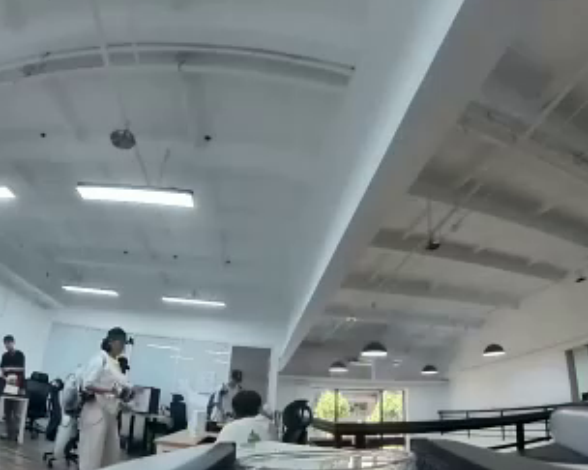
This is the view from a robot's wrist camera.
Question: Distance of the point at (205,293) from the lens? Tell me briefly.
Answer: Depth: 642 centimetres.

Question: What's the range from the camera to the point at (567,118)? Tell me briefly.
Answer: The point at (567,118) sits about 214 centimetres away.

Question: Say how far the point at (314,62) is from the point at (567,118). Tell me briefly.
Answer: Best guess: 240 centimetres.

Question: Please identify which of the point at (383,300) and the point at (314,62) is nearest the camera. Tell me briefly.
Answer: The point at (314,62), I think.

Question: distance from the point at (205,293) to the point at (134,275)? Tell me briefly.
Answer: Best guess: 165 centimetres.

